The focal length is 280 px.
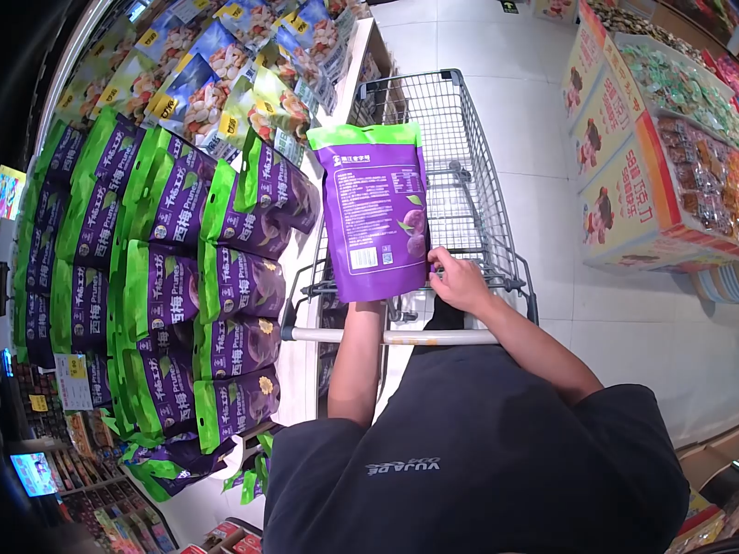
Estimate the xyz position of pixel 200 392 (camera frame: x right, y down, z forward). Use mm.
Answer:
(-379, 248, 504)

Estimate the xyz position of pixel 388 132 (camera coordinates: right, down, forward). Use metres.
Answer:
(0.028, -0.247, 0.439)

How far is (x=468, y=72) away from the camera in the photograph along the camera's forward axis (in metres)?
1.472

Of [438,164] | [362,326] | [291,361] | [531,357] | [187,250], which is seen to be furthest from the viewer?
[438,164]

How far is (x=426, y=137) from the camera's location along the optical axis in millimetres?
1008

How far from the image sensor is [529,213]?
1355 millimetres

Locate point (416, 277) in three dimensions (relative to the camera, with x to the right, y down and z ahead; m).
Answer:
(0.076, 0.000, 0.456)

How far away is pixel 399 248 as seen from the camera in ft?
1.416

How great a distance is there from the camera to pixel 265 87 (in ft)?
1.799

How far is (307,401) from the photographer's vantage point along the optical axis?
69.4 centimetres

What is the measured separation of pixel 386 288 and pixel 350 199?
5.76 inches

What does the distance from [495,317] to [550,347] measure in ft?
0.341

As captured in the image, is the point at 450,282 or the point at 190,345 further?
the point at 190,345

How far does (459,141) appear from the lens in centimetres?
97.0

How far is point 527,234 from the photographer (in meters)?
1.355

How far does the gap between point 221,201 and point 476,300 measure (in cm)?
56.7

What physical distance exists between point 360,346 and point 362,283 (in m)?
0.107

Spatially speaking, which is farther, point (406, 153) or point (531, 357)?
point (406, 153)

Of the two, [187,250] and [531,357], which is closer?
[531,357]

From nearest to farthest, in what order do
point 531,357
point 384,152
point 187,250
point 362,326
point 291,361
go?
point 531,357 < point 384,152 < point 362,326 < point 187,250 < point 291,361

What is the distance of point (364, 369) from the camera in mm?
444

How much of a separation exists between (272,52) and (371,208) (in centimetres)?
65.5

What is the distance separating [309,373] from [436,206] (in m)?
0.711
